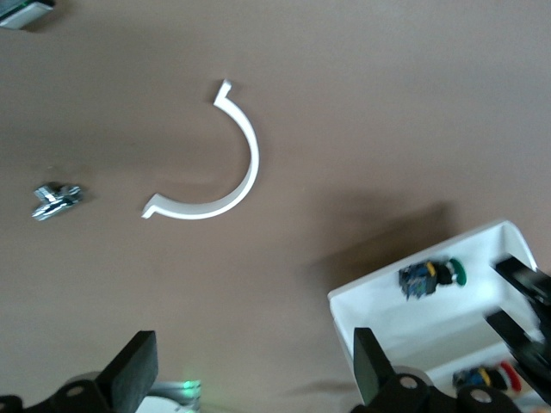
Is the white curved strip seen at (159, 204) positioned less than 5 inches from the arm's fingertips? No
